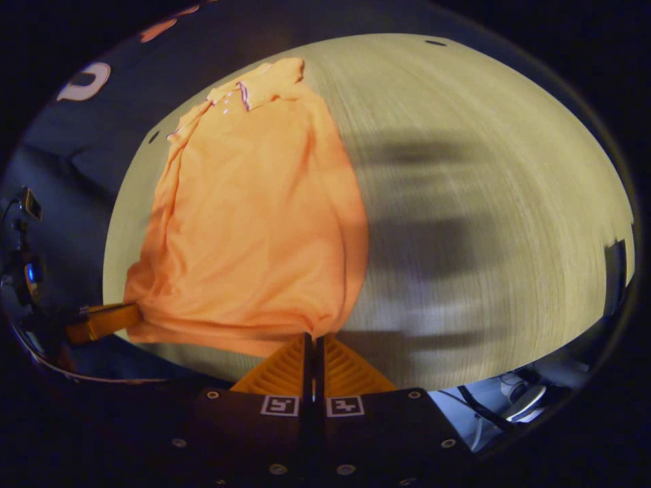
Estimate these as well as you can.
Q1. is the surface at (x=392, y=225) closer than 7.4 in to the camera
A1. yes

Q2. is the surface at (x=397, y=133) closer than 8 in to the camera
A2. yes

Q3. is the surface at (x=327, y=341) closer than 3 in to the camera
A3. no

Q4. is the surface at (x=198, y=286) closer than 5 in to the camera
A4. no

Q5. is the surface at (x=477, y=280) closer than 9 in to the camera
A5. yes

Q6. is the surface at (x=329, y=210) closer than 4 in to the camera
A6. no

